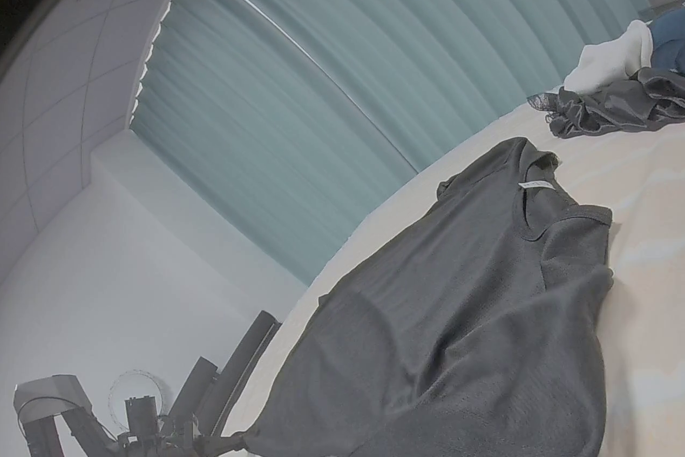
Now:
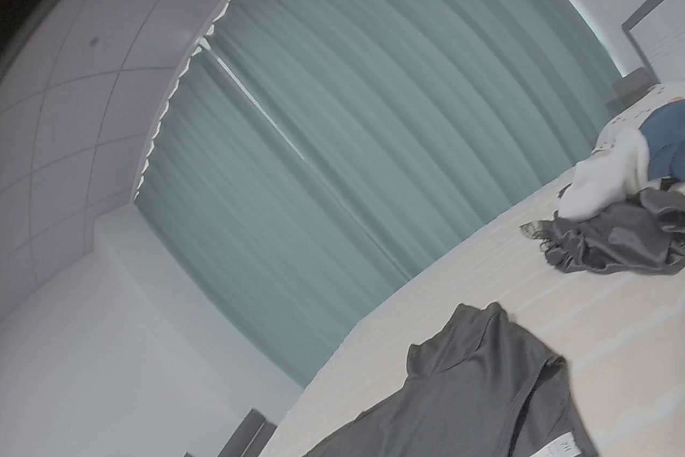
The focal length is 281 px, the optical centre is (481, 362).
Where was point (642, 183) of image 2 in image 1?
[643, 67]
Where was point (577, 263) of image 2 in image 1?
[576, 128]
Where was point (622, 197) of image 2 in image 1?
[623, 77]
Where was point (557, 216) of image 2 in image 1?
[562, 89]
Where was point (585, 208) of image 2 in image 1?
[589, 84]
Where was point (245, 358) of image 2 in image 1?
[252, 263]
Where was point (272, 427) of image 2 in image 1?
[280, 324]
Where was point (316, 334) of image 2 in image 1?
[323, 233]
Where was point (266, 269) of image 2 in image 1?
[271, 169]
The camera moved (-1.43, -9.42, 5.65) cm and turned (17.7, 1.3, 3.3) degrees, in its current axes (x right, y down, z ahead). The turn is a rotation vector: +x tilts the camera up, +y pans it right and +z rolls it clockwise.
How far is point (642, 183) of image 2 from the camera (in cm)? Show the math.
Match in image 1: (643, 67)
Lens distortion: too large to triangulate
Estimated depth ≈ 31.8 cm
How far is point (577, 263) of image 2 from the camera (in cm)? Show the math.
Match in image 1: (576, 128)
Lens distortion: too large to triangulate
Estimated depth ≈ 34.3 cm
